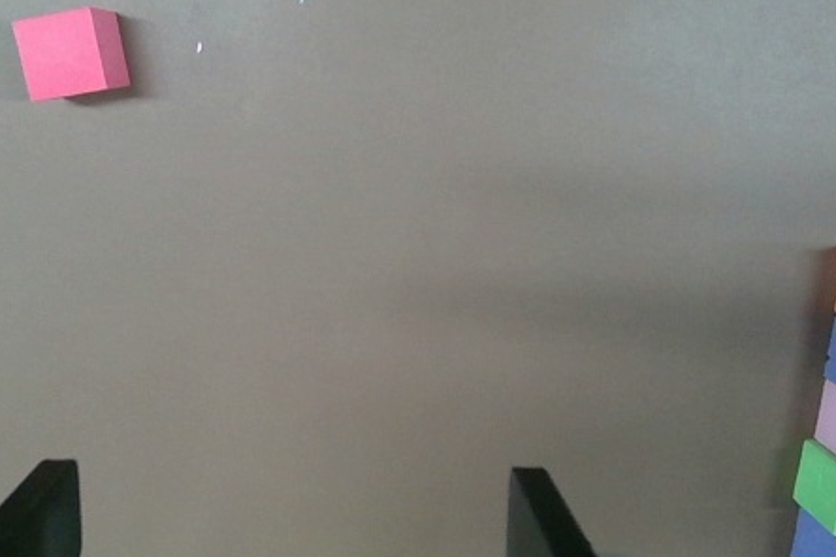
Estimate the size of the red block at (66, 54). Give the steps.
Physical size ~ 7.8 cm
Opposite edges: (22, 62), (124, 44)
Size in pixels = sqrt((124 - 22)**2 + (62 - 44)**2) = 104 px
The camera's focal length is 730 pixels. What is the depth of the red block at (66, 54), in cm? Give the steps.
Depth = focal length * physical size / size in pixels = 730 * 7.8 / 104 = 54.8 cm
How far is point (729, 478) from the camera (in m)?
0.662
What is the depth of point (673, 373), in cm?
64.1
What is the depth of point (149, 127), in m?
0.602
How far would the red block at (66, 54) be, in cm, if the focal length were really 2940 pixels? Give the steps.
Depth = focal length * physical size / size in pixels = 2940 * 7.8 / 104 = 220.5 cm
